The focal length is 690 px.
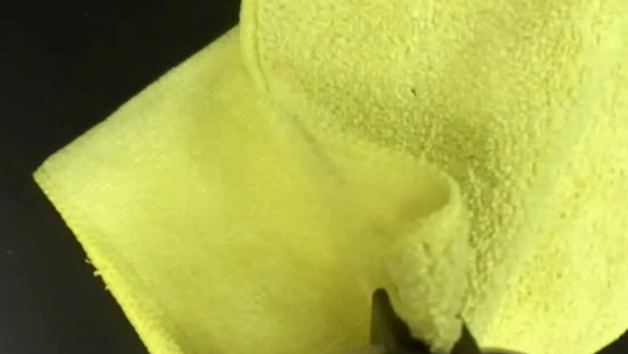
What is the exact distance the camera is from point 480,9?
19.6cm

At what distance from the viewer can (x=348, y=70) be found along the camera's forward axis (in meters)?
0.196

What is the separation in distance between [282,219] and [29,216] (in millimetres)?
79

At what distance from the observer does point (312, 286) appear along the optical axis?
20.8 cm

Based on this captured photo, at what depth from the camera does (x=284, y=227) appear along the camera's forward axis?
0.688 feet

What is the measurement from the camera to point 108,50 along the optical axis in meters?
0.211

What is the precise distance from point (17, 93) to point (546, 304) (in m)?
0.189

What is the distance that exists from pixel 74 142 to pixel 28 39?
0.106ft

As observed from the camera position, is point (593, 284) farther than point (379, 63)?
Yes

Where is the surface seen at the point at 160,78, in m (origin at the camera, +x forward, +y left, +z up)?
(0.214, 0.047, 0.030)

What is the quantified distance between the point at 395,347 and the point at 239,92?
0.345 ft

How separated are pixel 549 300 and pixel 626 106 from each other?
0.071 metres

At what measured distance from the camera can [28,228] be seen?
21.2cm

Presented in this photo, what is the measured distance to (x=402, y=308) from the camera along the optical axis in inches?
5.90

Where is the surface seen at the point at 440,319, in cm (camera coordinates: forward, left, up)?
(14.5, -2.7, -3.0)

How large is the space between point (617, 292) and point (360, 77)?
0.434 feet

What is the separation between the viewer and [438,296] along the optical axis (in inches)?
5.80

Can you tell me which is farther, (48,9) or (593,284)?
(593,284)

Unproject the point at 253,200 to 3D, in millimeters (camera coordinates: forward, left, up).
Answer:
(211, 19, -7)

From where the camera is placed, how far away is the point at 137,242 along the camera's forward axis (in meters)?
0.211
